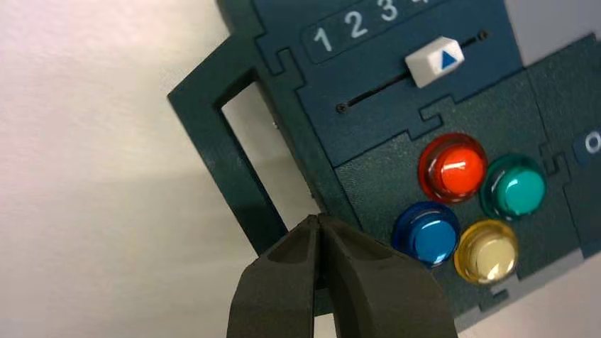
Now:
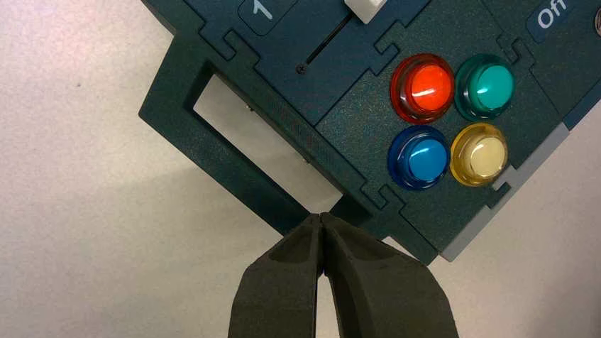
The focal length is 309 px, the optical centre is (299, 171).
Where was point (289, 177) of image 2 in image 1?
hidden
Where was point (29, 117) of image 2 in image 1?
[123, 173]
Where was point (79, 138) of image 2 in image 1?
[164, 193]
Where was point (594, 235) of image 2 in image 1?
out of view
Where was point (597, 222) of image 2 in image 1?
out of view
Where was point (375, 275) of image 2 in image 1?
on the gripper
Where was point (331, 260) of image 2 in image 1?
on the gripper
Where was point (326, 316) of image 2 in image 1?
out of view
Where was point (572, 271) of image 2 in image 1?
out of view
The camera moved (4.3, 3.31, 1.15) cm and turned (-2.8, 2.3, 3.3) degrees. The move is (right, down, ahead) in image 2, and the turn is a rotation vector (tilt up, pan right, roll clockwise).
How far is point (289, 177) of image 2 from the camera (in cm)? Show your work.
In image 1: hidden, so can't triangulate
Estimated depth ≈ 23.5 cm
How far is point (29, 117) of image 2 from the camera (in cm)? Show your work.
In image 1: (123, 173)
Lens distortion: small
Corrected for the turn = (123, 173) rotated by (2.8, -2.3, -3.3) degrees = (106, 169)
Disparity in x = 106 − 29 = 77 px
Pixels from centre = 106 − 299 = -193 px
Depth = (focal length × move right − pixels from centre × move ahead) ÷ disparity = (309 × 4.3 − (-193) × 1.15) ÷ 77 = (1328.7 − (-221.95)) ÷ 77 = 1550.65 ÷ 77 = 20.1 cm
